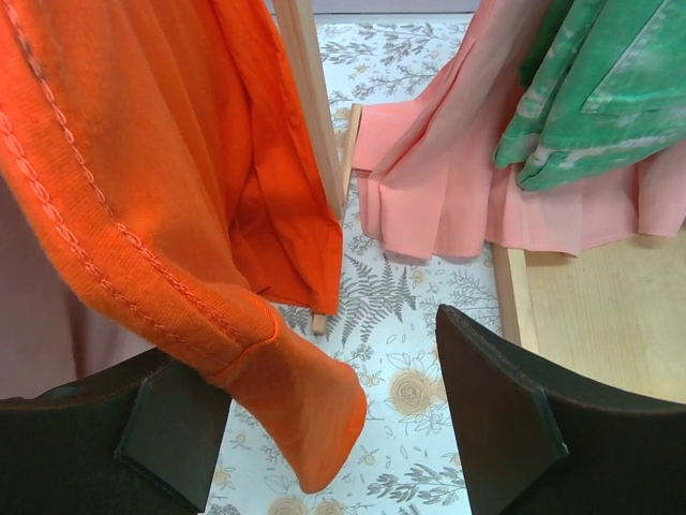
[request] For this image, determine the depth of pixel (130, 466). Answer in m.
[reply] 0.072
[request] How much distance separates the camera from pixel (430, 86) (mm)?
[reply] 472
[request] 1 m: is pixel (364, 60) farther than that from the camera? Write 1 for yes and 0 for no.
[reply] 0
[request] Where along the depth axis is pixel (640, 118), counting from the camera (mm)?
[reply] 307
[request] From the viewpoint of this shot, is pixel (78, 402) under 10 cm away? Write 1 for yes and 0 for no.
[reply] 1
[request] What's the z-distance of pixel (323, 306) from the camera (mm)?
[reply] 427
